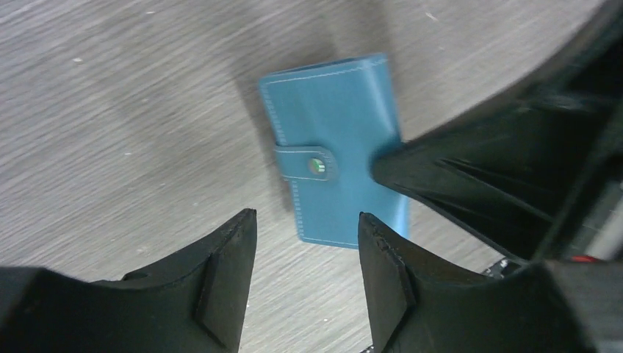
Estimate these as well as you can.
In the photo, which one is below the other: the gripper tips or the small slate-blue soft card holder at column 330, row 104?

The gripper tips.

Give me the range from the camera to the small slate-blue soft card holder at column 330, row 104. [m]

0.155 m.

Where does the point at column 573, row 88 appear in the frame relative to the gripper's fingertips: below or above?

Above.

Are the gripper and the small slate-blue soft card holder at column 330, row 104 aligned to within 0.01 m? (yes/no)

No.

